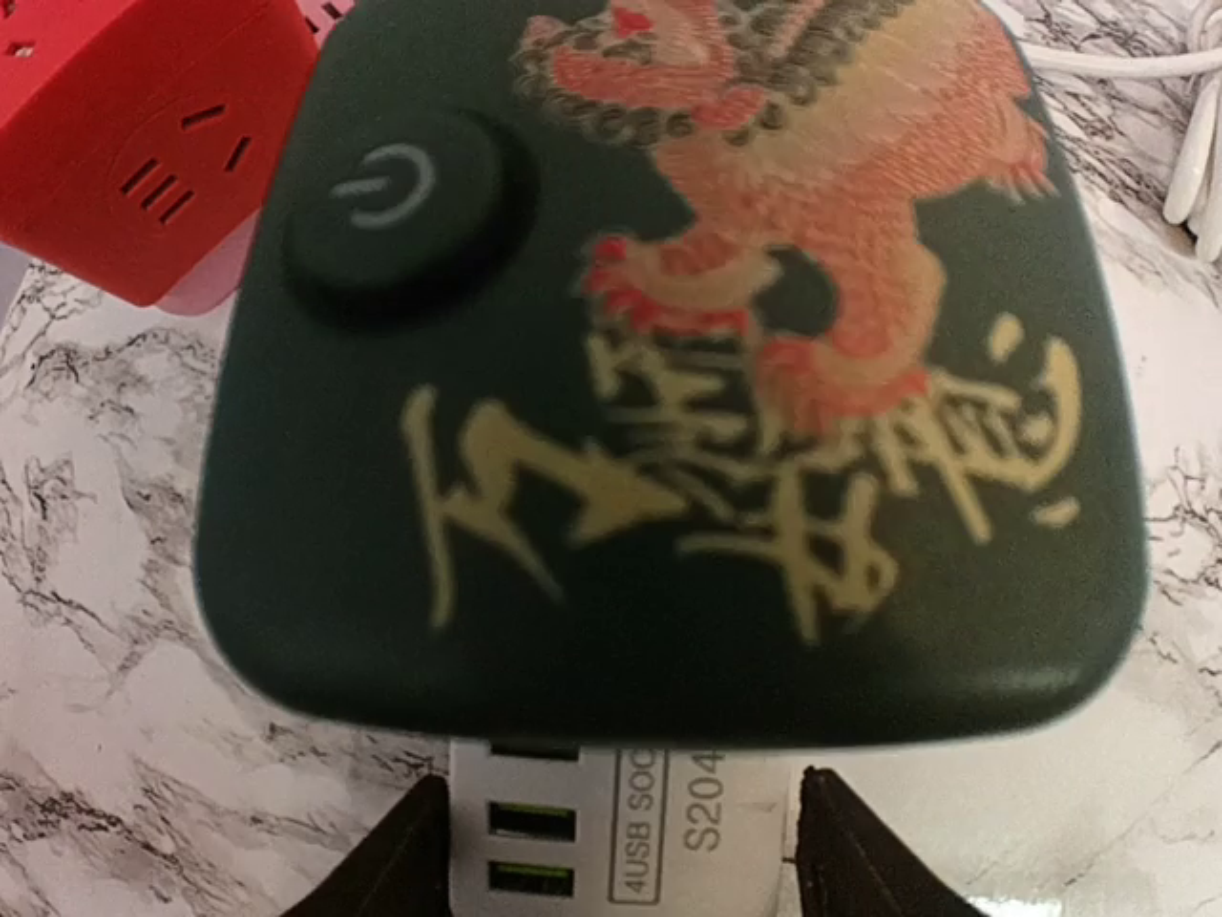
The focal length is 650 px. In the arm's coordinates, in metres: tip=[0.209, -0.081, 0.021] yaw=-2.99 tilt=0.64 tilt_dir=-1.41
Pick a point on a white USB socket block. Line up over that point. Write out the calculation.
White USB socket block: pixel (642, 831)
Where the gripper would land: (629, 808)
Offset right in the picture ≈ 0.002 m
Offset up in the picture ≈ 0.001 m
Picture right, in the arm's axes = (cos(yaw), sin(yaw)) = (cos(-2.99), sin(-2.99)) = (-0.989, -0.151)
Picture up, in the arm's axes = (-sin(yaw), cos(yaw)) = (0.151, -0.989)
Move = offset right * picture right + offset up * picture up = 0.002 * (-0.989, -0.151) + 0.001 * (0.151, -0.989) = (-0.002, -0.001) m
Target = tip + move = (0.209, -0.081) + (-0.002, -0.001) = (0.207, -0.082) m
Distance to move = sqrt((-0.002)^2 + (-0.001)^2) = 0.002 m
Lined up before moving (within 0.02 m)? 0.002 < 0.02, so yes
